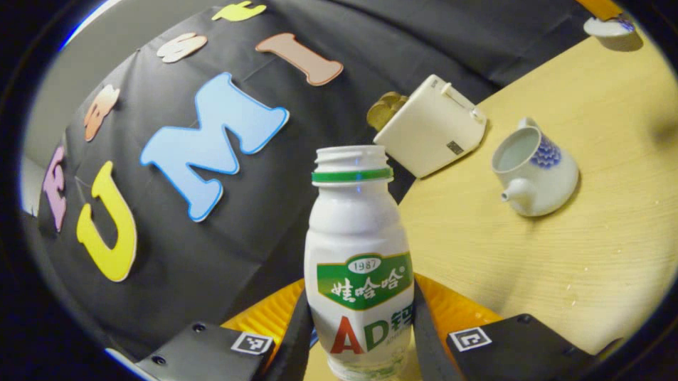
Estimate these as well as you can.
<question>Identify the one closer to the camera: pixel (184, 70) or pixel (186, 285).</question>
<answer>pixel (186, 285)</answer>
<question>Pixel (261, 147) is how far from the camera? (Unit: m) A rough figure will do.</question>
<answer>approximately 0.51 m</answer>
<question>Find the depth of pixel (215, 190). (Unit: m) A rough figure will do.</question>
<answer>approximately 0.46 m</answer>
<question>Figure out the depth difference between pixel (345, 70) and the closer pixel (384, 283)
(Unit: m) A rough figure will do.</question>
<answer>approximately 0.43 m</answer>
